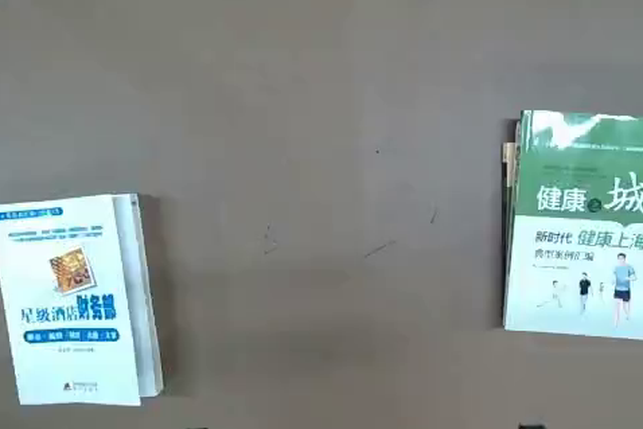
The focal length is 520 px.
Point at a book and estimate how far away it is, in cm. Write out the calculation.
Location: (71, 265)
Opposite edges: (62, 199), (89, 403)
Span in the image = sqrt((89 - 62)**2 + (403 - 199)**2) = 206 px
Actual span ~ 23.3 cm
Distance from the camera = focal length * actual span / span in the image = 520 * 23.3 / 206 = 58.8 cm
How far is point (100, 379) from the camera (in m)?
0.589
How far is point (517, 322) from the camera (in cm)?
57.6
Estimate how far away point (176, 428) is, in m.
0.633
